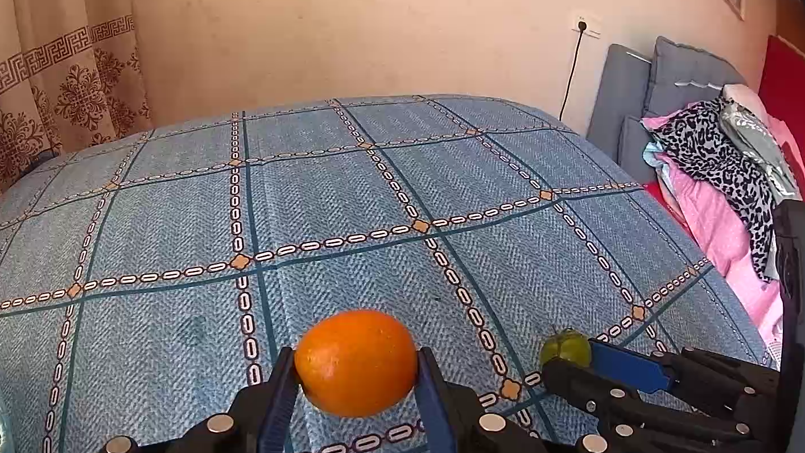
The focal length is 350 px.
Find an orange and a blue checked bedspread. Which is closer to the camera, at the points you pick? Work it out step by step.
Orange: pixel (356, 362), depth ≈ 10.4 cm
Blue checked bedspread: pixel (335, 193), depth ≈ 26.9 cm
Depths: 10.4 < 26.9
Closer to the camera: orange
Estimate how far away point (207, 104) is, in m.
0.907
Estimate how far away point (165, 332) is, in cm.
17.9
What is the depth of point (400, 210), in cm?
25.6
